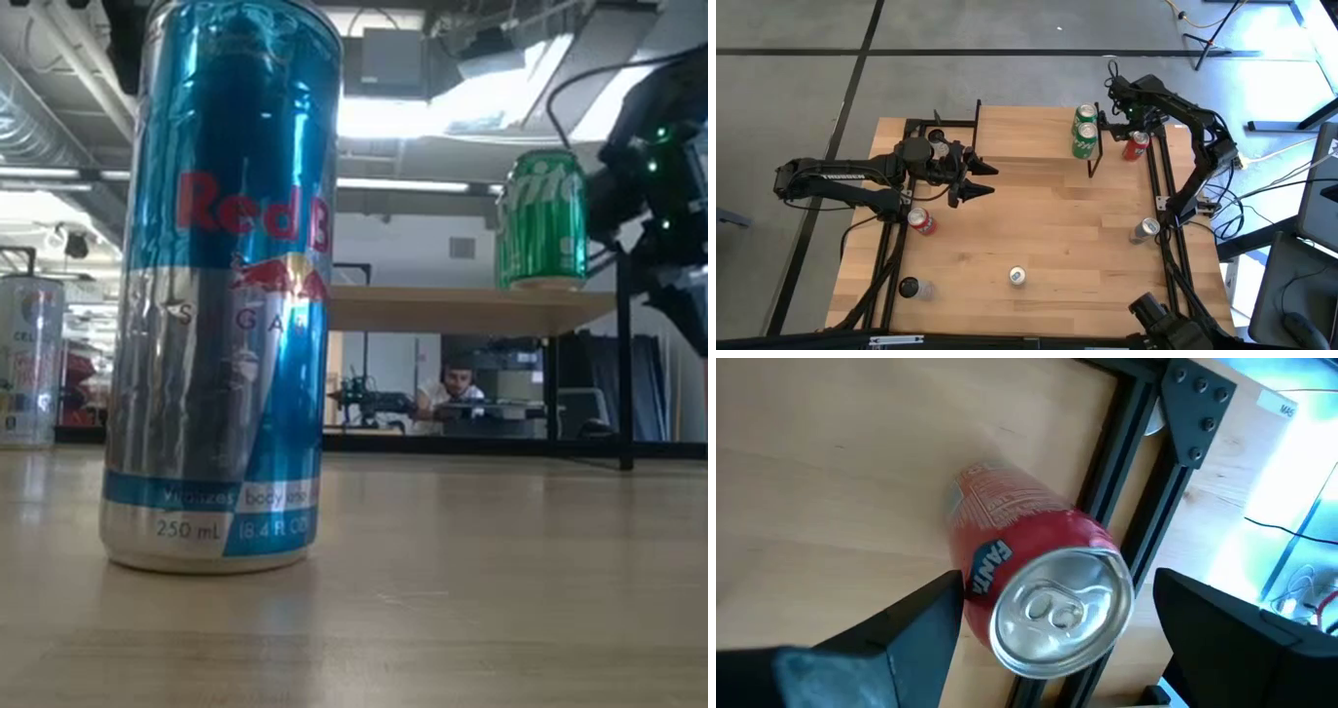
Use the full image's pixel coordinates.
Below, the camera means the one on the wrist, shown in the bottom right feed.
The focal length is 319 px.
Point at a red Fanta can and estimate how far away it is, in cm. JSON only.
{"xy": [1032, 587], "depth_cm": 10.5}
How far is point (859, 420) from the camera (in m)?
0.172
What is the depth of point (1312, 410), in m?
0.277
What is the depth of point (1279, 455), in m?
0.284
